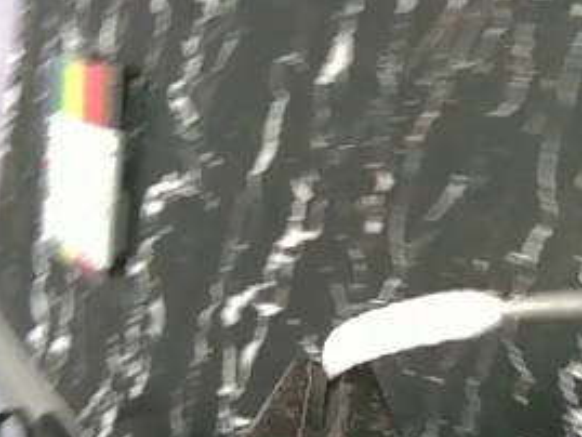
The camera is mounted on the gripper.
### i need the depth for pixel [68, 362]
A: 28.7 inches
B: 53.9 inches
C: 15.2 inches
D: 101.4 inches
A

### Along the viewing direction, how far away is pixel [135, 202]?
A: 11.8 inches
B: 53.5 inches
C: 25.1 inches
C

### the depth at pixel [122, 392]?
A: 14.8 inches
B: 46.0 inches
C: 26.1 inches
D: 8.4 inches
C

